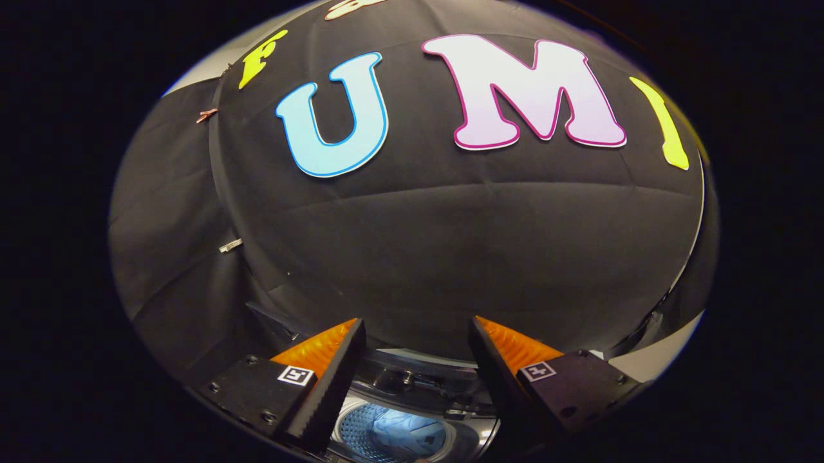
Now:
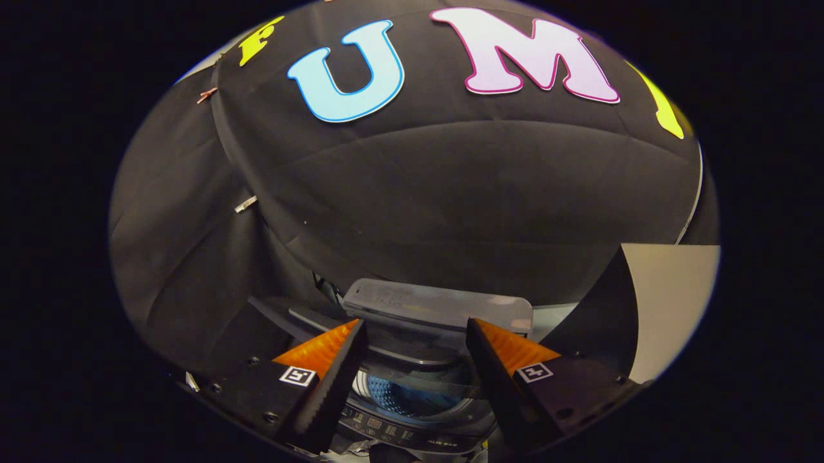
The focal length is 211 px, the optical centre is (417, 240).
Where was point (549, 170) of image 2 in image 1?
[543, 237]
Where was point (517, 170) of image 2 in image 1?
[508, 239]
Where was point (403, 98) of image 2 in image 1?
[386, 154]
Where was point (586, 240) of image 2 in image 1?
[580, 305]
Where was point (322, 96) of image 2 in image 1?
[306, 144]
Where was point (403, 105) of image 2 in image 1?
[385, 162]
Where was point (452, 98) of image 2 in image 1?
[439, 155]
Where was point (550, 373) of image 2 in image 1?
on the gripper
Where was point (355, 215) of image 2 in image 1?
[336, 275]
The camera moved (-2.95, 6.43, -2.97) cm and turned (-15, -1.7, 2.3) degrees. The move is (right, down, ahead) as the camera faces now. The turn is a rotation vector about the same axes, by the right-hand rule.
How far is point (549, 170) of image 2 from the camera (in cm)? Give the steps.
Same point in image 1: (543, 237)
Lens distortion: too large to triangulate
Estimated depth: about 36.1 cm
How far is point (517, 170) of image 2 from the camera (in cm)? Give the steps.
Same point in image 1: (508, 239)
Lens distortion: too large to triangulate
Estimated depth: about 39.1 cm
